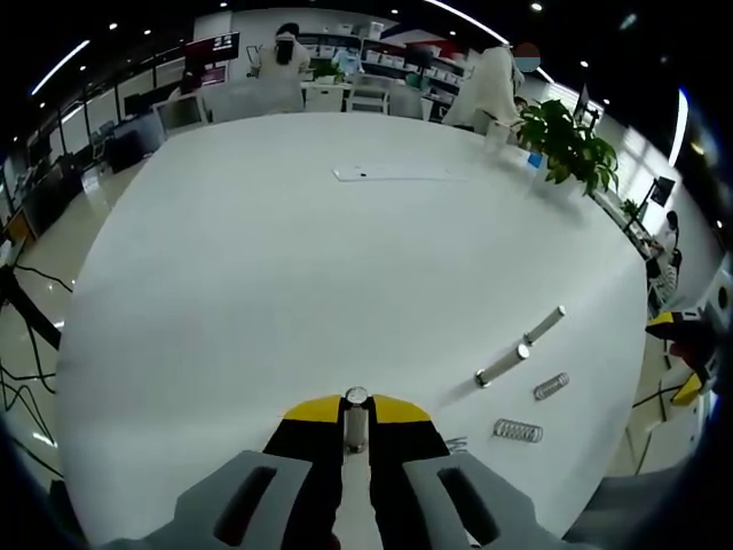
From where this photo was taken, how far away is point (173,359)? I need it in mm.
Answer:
About 153 mm.
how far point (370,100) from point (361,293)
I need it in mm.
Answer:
2819 mm or so.
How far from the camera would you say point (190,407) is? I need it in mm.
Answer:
Approximately 134 mm.
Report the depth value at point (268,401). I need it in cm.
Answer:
It's roughly 15.2 cm from the lens.
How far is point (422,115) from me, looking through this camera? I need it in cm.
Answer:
It's roughly 186.2 cm from the lens.
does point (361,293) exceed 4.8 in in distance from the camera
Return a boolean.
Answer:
True
